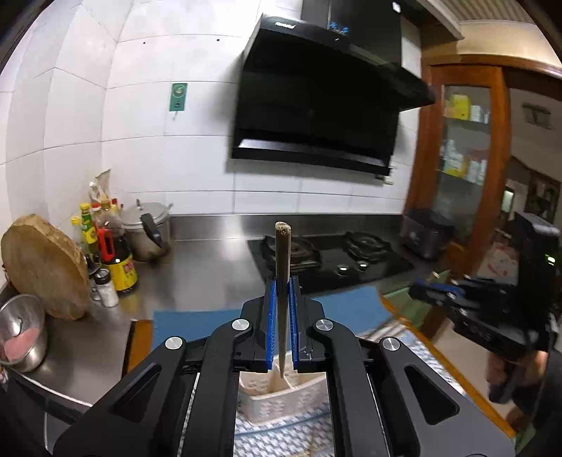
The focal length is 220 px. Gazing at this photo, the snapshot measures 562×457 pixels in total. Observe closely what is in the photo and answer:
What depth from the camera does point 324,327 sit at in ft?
0.251

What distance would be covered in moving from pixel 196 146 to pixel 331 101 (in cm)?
64.0

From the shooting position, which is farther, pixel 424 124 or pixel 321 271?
pixel 424 124

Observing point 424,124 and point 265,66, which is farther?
point 424,124

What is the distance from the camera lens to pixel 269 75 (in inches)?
28.93

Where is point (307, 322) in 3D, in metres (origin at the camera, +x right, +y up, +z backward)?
(0.010, -0.040, -0.085)

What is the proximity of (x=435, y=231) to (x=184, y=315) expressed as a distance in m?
1.151

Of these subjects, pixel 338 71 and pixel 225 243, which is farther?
pixel 225 243

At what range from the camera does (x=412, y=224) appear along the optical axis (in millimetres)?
1059

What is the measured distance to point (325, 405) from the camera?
0.315 meters

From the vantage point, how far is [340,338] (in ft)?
0.230

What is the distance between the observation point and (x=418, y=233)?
3.352 ft

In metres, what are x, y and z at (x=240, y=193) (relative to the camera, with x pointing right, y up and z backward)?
(-0.199, 0.158, -0.986)

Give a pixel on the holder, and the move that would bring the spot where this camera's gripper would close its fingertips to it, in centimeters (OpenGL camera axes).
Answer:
[278,397], offset (-0.7, -20.1, -10.1)

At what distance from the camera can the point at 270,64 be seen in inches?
26.32

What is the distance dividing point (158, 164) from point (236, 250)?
521mm

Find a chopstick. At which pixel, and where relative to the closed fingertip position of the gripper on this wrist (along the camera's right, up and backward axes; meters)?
(282, 253), offset (0.000, 0.022, 0.030)

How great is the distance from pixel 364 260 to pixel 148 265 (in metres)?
0.930

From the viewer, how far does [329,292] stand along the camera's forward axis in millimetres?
716
